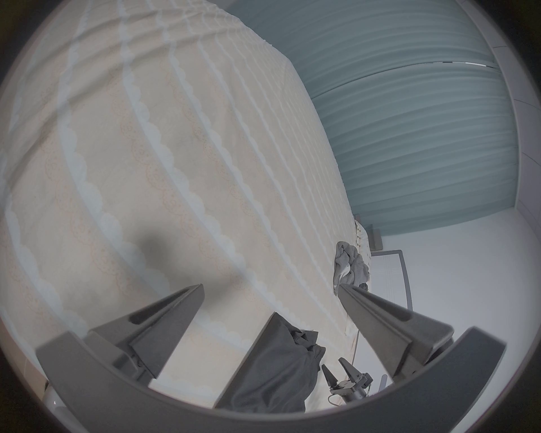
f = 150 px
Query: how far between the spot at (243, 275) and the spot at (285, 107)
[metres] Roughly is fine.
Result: approx. 0.48 metres
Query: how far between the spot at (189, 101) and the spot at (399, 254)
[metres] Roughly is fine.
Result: approx. 1.86 metres
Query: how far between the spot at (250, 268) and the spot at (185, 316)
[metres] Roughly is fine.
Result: approx. 0.13 metres
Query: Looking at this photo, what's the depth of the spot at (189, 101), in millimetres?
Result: approx. 141 millimetres
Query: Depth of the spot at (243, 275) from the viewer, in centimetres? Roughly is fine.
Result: approx. 18 centimetres
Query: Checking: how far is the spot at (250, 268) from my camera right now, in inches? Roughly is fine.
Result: approx. 7 inches
